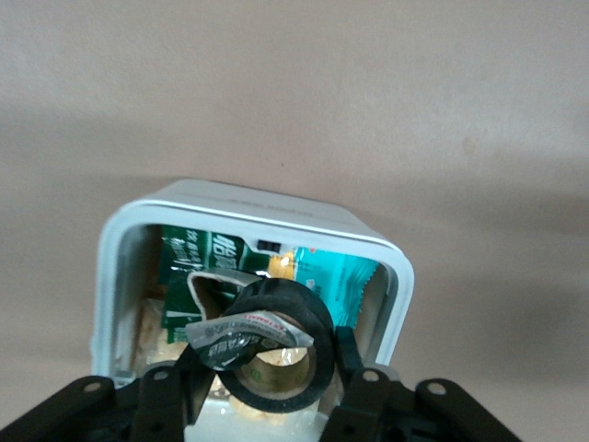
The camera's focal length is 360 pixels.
**Question:** camera to the crumpled grey wrapper scrap seen at (231, 332) distance pls
**Answer:** 12.5 cm.

**Question:** Please report the distance between the lens and the curled whitish strip seen at (213, 279).
**Answer:** 17.3 cm.

**Question:** Find the real distance, not the image one, between the curled whitish strip seen at (213, 279) and the crumpled grey wrapper scrap seen at (231, 332).
**Answer:** 5.2 cm.

**Question:** Does pixel (223, 262) appear deeper in the image than pixel (233, 323)? Reply YES or NO.
**Answer:** YES.

**Question:** Please report the distance between the lens and pixel (137, 389).
**Answer:** 11.4 cm.

**Question:** Checking: how far is pixel (390, 94) from my camera right now?
**Answer:** 26.4 cm.

